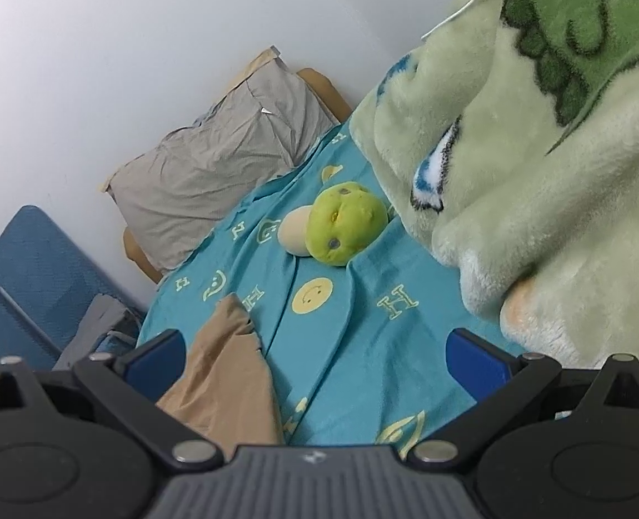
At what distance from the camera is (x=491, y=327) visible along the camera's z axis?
1.169 feet

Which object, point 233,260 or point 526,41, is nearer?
point 526,41

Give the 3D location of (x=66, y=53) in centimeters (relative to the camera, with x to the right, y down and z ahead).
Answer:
(-84.1, -67.2, 105.9)

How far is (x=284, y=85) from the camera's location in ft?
3.635

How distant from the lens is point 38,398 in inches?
2.56

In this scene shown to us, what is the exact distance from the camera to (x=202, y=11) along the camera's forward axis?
1.106 meters

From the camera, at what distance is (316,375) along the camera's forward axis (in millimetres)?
439

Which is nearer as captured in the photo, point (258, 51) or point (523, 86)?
point (523, 86)

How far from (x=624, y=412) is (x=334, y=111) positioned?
3.980ft

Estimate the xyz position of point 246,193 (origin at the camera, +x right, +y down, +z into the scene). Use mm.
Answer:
(-198, -179, 1109)

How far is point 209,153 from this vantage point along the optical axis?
3.628 ft

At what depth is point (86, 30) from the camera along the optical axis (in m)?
1.045

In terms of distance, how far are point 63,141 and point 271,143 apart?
753mm

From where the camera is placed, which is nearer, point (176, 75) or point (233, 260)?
point (233, 260)

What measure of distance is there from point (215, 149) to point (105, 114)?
453mm

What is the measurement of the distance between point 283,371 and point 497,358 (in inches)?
16.42

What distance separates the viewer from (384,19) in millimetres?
1103

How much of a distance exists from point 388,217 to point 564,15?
42.1 centimetres

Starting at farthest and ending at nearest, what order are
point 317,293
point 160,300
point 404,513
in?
point 160,300 → point 317,293 → point 404,513

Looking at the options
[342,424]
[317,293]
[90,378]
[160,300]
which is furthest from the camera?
[160,300]

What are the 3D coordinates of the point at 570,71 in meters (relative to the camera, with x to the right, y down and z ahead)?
(0.141, -0.103, 0.183)

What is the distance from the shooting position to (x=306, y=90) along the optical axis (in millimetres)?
1118

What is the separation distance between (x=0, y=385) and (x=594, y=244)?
0.685ft
